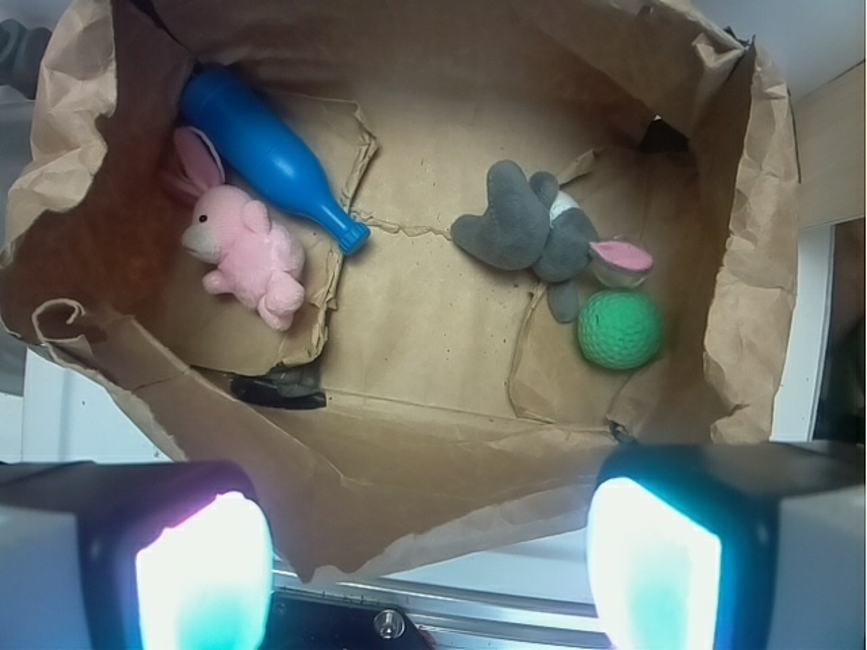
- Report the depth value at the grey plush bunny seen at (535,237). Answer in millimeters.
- 196 mm.
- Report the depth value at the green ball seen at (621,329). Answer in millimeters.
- 212 mm.
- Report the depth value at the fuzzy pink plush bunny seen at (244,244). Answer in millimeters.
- 216 mm.
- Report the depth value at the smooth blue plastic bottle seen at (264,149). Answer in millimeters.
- 219 mm.
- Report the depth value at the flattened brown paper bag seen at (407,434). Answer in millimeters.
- 231 mm.
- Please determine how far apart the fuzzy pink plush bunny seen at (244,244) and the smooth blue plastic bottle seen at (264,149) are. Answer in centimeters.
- Approximately 4.9 cm.
